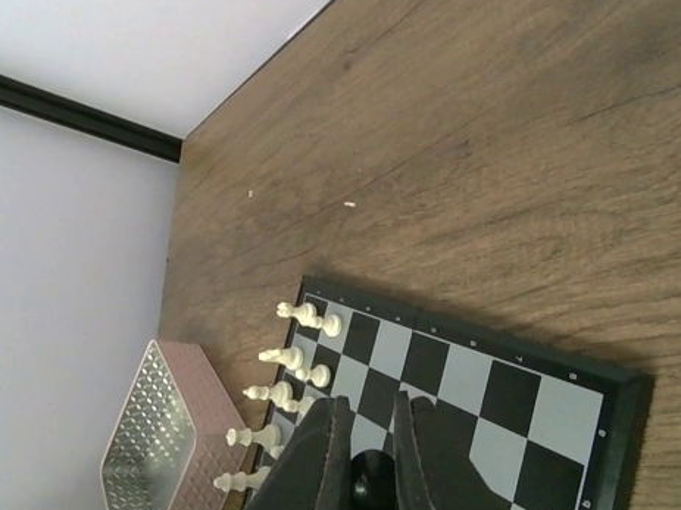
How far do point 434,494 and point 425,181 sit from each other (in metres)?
0.354

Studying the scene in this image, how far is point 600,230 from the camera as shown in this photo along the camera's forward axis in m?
0.292

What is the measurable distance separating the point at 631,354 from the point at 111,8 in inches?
24.57

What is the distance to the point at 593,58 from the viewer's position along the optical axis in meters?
0.316

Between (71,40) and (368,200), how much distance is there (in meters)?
0.464

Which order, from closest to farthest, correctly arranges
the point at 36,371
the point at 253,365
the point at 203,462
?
1. the point at 203,462
2. the point at 253,365
3. the point at 36,371

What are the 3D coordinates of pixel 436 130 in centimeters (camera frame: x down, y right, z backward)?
(-9.1, 6.9, -40.9)

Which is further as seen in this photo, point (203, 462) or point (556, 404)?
point (203, 462)

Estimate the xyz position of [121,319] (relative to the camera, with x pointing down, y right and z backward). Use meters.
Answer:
(0.086, -0.294, -0.785)

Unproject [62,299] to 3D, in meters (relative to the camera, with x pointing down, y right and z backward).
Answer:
(0.056, -0.354, -0.746)

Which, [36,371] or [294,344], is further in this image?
[36,371]

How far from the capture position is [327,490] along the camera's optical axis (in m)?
0.070

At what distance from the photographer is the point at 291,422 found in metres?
0.440

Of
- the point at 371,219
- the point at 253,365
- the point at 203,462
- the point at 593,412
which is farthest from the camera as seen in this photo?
the point at 253,365

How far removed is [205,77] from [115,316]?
1.116ft

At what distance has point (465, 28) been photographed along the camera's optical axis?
1.339 feet

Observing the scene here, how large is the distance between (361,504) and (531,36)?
1.137 feet

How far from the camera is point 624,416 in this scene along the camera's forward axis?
24.9cm

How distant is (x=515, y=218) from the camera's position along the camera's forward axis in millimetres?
337

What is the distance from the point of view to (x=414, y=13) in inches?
18.16

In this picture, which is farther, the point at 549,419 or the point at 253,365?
the point at 253,365

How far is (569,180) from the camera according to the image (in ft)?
1.024

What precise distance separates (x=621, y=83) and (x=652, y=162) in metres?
0.052
